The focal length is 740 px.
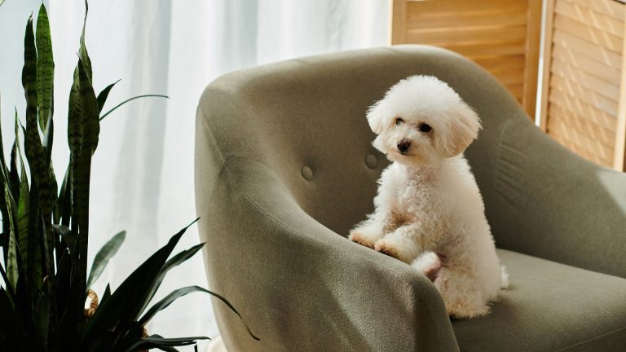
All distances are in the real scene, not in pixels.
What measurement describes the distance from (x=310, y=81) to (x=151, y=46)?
513 mm

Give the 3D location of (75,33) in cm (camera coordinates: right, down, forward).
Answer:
(-66, -39, 204)

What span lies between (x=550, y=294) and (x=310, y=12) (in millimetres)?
1197

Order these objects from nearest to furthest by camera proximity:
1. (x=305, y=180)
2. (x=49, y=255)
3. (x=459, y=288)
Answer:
(x=49, y=255), (x=459, y=288), (x=305, y=180)

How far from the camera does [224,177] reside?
1701 mm

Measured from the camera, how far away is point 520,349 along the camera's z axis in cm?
153

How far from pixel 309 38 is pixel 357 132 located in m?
0.53

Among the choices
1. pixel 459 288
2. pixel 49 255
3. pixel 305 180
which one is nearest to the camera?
pixel 49 255

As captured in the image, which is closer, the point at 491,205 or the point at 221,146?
the point at 221,146

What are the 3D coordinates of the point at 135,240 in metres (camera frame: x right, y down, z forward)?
(-0.55, 0.20, 2.29)

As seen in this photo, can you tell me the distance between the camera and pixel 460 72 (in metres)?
2.21

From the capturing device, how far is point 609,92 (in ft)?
8.24

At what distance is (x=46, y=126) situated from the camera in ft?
4.63

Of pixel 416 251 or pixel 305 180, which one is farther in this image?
pixel 305 180

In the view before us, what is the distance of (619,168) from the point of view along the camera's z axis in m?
2.48

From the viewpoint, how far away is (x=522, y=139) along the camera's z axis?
2168 mm

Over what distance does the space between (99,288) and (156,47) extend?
30.3 inches

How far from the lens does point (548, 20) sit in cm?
277

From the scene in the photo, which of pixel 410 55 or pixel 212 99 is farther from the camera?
pixel 410 55

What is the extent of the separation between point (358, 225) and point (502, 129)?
0.60 meters

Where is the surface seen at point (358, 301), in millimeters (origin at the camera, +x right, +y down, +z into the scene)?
(87, 240, 1412)

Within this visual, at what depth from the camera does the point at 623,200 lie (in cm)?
196

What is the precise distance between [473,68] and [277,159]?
761 mm
